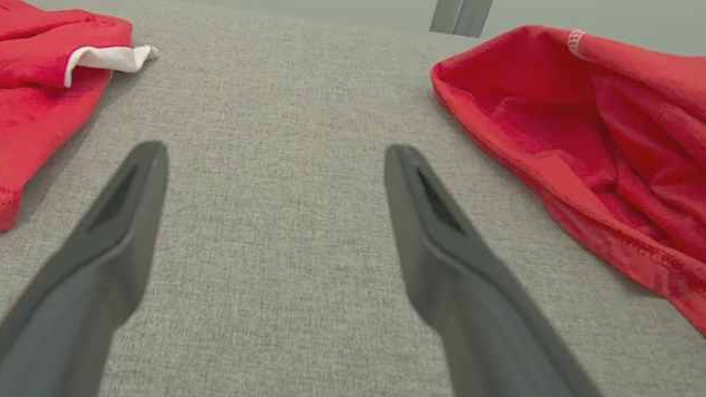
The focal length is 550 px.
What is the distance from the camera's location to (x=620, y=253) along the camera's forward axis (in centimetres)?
26.7

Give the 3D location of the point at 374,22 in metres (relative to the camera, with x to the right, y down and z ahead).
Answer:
(0.031, -0.255, 0.773)

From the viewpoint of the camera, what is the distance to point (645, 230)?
0.936ft

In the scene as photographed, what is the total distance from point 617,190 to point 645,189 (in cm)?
1.3

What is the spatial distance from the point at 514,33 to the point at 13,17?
305 millimetres

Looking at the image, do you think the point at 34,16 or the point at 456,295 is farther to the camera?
the point at 34,16

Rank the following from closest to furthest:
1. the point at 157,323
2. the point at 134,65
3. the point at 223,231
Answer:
the point at 157,323
the point at 223,231
the point at 134,65

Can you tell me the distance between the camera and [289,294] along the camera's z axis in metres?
0.229

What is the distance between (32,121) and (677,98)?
310 millimetres

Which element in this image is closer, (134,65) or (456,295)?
(456,295)

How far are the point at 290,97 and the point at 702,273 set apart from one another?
22.3 centimetres

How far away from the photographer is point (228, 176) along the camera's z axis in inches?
10.65

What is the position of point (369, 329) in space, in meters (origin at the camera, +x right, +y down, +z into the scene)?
(0.006, 0.052, 0.227)

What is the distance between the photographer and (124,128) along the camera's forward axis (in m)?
0.283

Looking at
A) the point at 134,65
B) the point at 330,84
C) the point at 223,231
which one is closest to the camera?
the point at 223,231

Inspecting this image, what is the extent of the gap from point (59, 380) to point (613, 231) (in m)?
0.256

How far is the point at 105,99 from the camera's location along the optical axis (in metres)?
0.301

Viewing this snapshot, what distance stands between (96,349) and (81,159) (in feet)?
0.706

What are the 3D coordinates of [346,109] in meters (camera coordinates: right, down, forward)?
(-0.004, -0.056, 0.336)

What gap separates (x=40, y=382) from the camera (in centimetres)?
6.2

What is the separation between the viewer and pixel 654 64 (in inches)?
10.99

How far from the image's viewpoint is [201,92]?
1.061 feet

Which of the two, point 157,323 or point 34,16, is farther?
point 34,16
